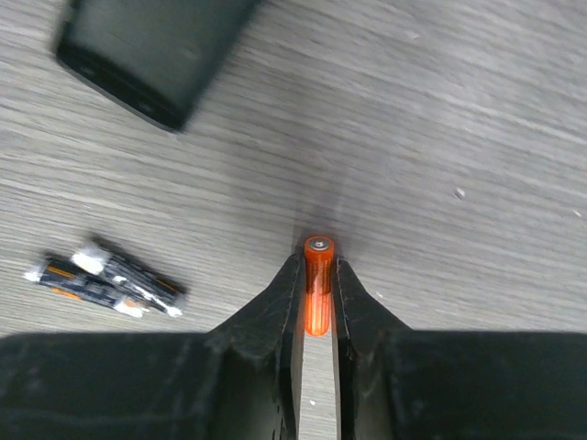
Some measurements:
Prompt: Can you tell how far point (556, 282) is from the camera, in cm? A rough figure will do. Write numbers in words.
Response: Fifteen centimetres.

Prompt: depth from camera for point (326, 217)
I need it in cm. A rough figure will do. Write numbers in words.
Response: Fourteen centimetres.

Prompt: Depth to point (189, 129), please. I need it in cm. A rough figure will do. Write numbers in words.
Response: Thirteen centimetres.

